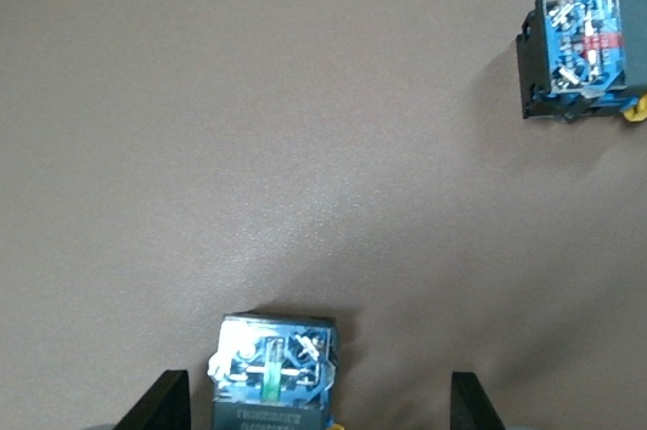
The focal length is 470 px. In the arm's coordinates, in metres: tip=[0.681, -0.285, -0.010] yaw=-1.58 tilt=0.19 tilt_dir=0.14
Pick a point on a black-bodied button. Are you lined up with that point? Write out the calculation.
Black-bodied button: at (275, 391)
Spot straight below the gripper: (320, 384)
Error right in the picture ≈ -0.009 m
Error up in the picture ≈ 0.007 m
Picture right, in the arm's axes = (cos(yaw), sin(yaw)) = (cos(-1.58), sin(-1.58)) = (-0.009, -1.000)
Picture up, in the arm's axes = (-sin(yaw), cos(yaw)) = (1.000, -0.009)
Move = error right × picture right + error up × picture up = -0.009 × (-0.009, -1.000) + 0.007 × (1.000, -0.009) = (0.007, 0.009) m
Goal = tip + move = (0.681, -0.285) + (0.007, 0.009) = (0.688, -0.276) m
Length of the move = √(0.007² + 0.009²) = 0.011 m
Lined up (within 0.02 m)? 0.011 < 0.02, so yes
